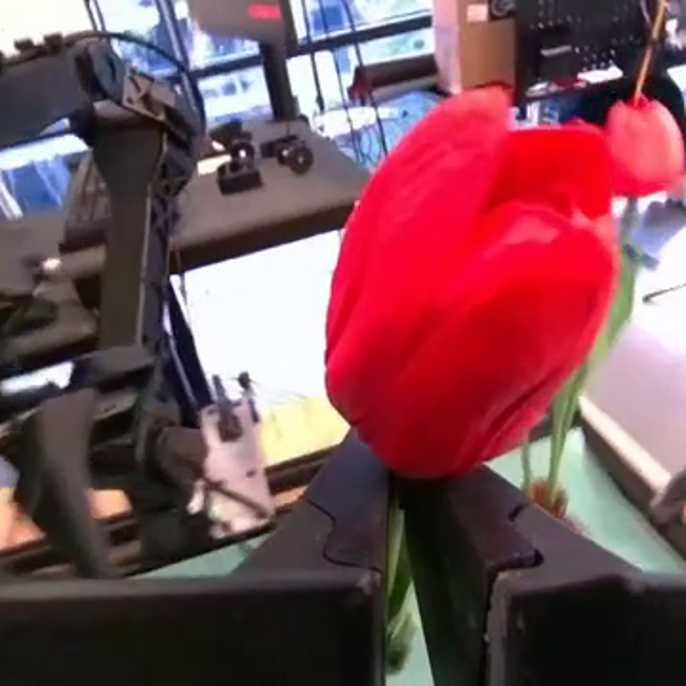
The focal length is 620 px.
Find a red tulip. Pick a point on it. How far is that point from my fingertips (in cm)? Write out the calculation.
Where the fingertips would meet: at (409, 448), depth ≈ 10.9 cm
Red tulip: at (479, 286), depth ≈ 7.2 cm
Forward = object depth - fingertip depth = 7.2 - 10.9 = -3.7 cm
Right of the fingertips ≈ 0.4 cm
Down from the fingertips ≈ -2.5 cm
Straight-line distance = √(forward² + right² + down²) = √((-3.7)² + 0.4² + (-2.5)²) = 4.5 cm
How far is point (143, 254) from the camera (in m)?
0.476
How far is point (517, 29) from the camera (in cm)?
192.6
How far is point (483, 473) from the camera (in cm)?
8.3
